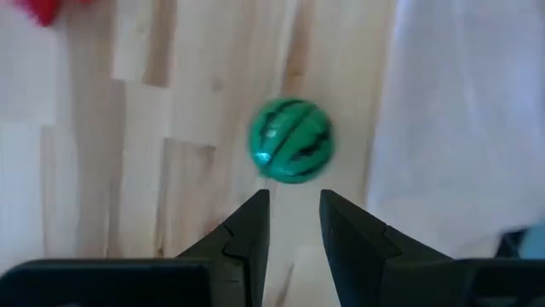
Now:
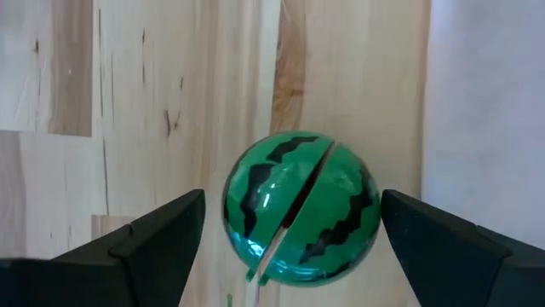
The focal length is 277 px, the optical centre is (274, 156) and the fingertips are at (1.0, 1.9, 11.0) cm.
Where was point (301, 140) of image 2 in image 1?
[295, 101]
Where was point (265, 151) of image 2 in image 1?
[274, 106]
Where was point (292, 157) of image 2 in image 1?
[288, 110]
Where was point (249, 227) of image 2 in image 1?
[263, 144]
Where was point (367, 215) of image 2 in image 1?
[325, 144]
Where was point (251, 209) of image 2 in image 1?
[264, 134]
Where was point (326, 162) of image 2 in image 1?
[308, 115]
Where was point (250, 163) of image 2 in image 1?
[266, 111]
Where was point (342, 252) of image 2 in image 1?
[310, 162]
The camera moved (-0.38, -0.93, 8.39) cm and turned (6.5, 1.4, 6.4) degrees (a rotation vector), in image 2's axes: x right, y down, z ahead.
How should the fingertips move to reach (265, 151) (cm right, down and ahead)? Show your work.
In image 1: (274, 106)
Lens distortion: small, but there's too little parallax to triangulate reliably
Estimated depth ≈ 9.8 cm
Right of the camera = (x - centre x) · depth / focal length = (265 - 274) · 9.8 / 277 = -0.3 cm
Down from the camera = (y - centre y) · depth / focal length = (151 - 156) · 9.8 / 277 = -0.2 cm
Offset = (right, down, depth) - fingertips = (-0.3, -0.2, 9.8) - (1.0, 1.9, 11.0) = (-1.3, -2.1, -1.2) cm
Would closing now pinch that exact spot? no
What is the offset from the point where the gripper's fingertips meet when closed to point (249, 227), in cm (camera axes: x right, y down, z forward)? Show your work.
In image 1: (263, 144)
Lens distortion: small
Corrected for the turn = (263, 144) rotated by (-6.5, -1.4, -6.4) degrees = (257, 177)
Parallax in y = 177 - 227 = -50 px
Pixels from centre = 177 - 156 = 21 px
Depth = (focal length · move down - pixels from centre · move ahead) / parallax = (277 · (-0.93) - 21 · 8.39) / (-50) = (-257.61 - 176.19) / (-50) = -433.8 / (-50) = 8.7 cm
Right of the camera = (x - centre x) · depth / focal length = (249 - 274) · 8.7 / 277 = -0.8 cm
Down from the camera = (y - centre y) · depth / focal length = (227 - 156) · 8.7 / 277 = 2.2 cm
Offset = (right, down, depth) - fingertips = (-0.8, 2.2, 8.7) - (1.0, 1.9, 11.0) = (-1.8, 0.3, -2.3) cm
Would closing now pinch that exact spot? yes
